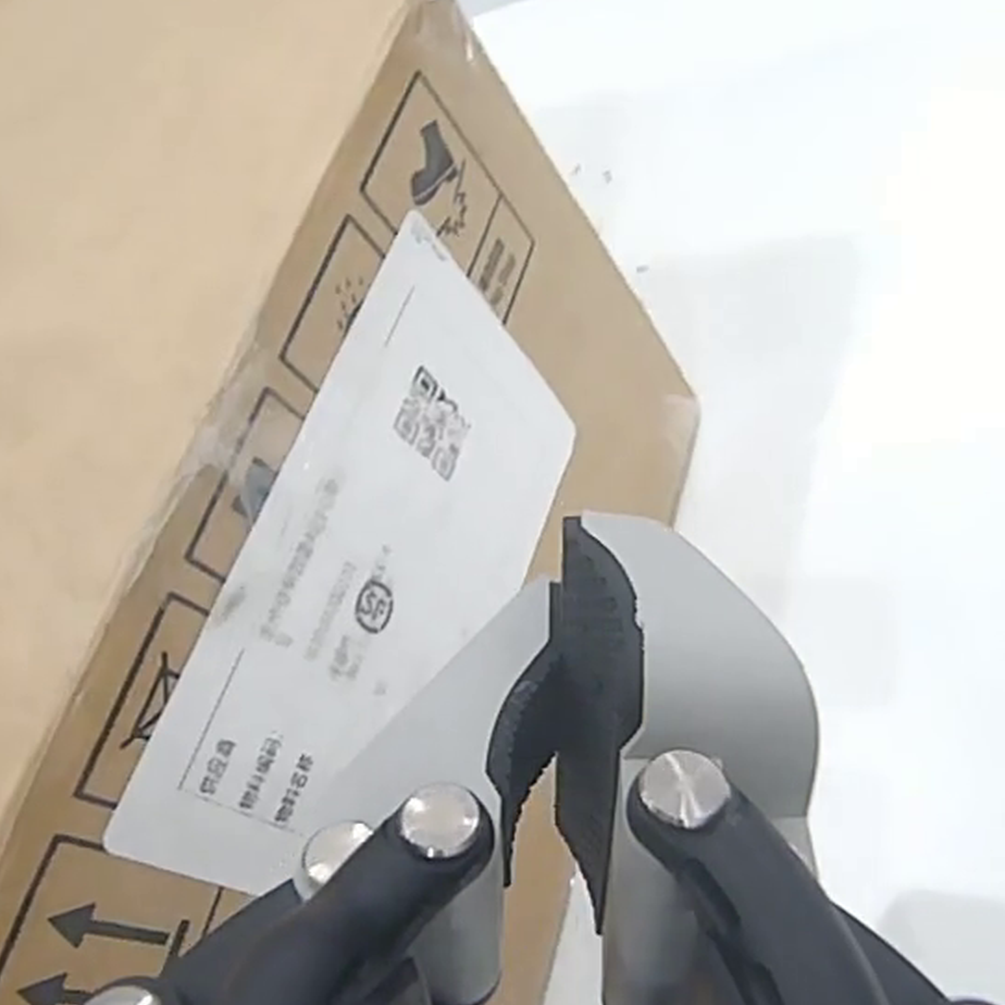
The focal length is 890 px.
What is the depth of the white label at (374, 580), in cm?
17.5
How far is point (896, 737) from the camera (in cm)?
22.1
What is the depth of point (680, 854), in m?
0.076
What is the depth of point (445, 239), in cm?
17.4
